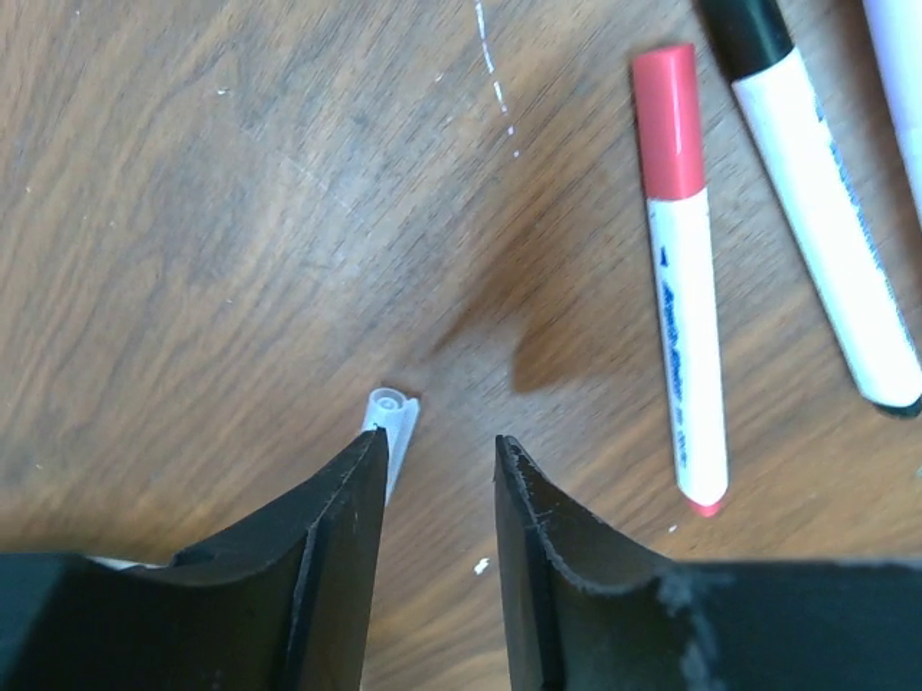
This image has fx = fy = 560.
Which side, left or right, should the arm veer to avoid clipping the black cap at [751, 39]?
Answer: left
Seen through the back of a slide of this image, which side holds the black cap at [751, 39], right or left?
Answer: left
To reach the red cap at [664, 72] from the image centre, should the gripper move away from or towards the image's right edge?
Answer: towards
